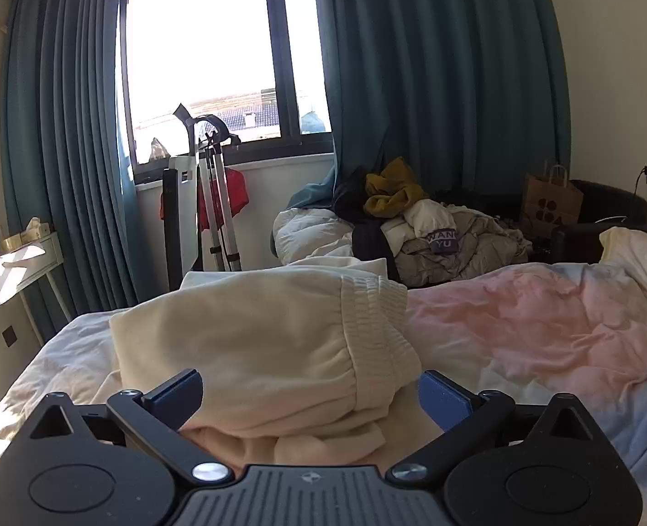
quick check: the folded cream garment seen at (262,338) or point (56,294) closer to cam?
The closer one is the folded cream garment seen at (262,338).
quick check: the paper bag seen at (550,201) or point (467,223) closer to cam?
The closer one is point (467,223).
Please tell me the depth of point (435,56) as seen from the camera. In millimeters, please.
About 1287 millimeters from the camera.
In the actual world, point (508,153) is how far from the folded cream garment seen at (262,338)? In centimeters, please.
Roughly 164.6 centimeters in a straight line.
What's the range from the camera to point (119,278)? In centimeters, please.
Roughly 145.7 centimeters.
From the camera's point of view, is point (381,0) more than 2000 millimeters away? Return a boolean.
False
